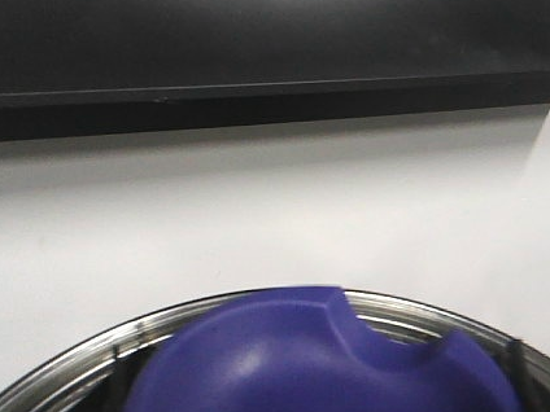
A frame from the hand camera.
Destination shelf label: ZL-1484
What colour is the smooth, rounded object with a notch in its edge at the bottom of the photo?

Dark blue.

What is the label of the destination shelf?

The destination shelf label is ZL-1484.

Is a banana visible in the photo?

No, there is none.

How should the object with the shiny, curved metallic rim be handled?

Grip it gently but securely by the rim and keep it level while moving it.

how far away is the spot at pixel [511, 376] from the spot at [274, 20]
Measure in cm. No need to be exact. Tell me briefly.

Close to 28 cm.

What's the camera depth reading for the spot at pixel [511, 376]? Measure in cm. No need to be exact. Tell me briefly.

Somewhere near 9 cm.

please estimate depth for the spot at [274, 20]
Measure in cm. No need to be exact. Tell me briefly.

About 34 cm from the camera.

